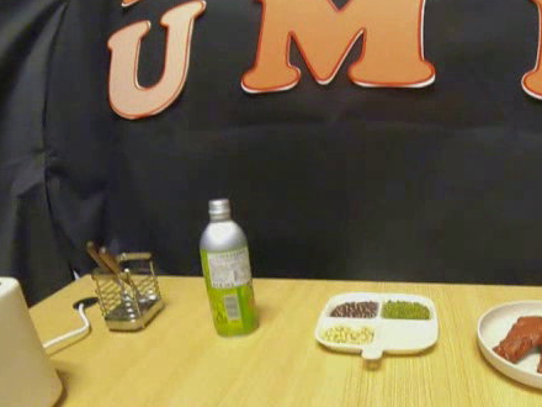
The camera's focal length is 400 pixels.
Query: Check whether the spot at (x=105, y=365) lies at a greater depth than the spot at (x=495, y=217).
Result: nope
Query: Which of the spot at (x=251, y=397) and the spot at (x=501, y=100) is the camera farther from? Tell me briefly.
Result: The spot at (x=501, y=100).
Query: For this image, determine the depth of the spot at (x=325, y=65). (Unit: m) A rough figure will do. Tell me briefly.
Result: 0.71 m, roughly.
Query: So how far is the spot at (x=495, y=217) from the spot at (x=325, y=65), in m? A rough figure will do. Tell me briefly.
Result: ~0.45 m
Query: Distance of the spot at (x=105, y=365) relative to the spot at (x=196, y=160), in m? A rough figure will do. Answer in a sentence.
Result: My estimate is 0.53 m.
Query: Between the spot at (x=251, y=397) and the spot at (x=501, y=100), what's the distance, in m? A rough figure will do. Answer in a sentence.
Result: The distance is about 0.65 m.
